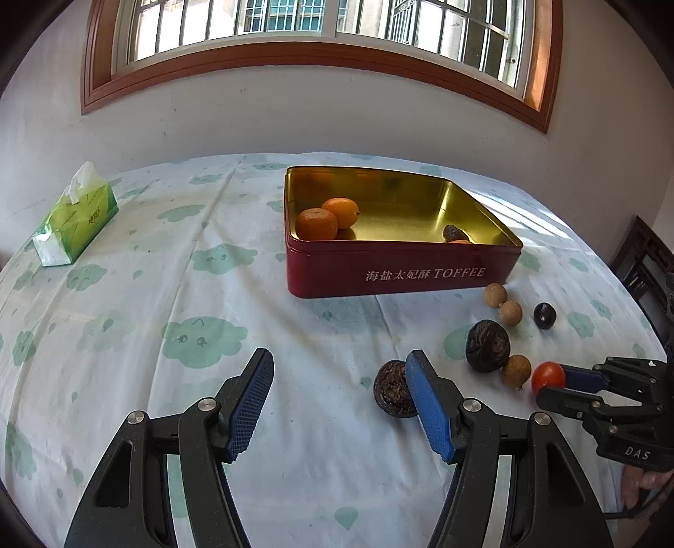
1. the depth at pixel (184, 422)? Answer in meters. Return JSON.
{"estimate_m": 0.063}
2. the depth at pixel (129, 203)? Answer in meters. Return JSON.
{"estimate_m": 0.308}
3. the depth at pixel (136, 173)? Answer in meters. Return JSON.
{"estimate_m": 0.413}
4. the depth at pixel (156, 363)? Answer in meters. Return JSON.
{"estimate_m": 0.140}
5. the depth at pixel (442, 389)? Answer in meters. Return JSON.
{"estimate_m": 0.086}
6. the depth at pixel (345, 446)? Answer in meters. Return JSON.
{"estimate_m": 0.122}
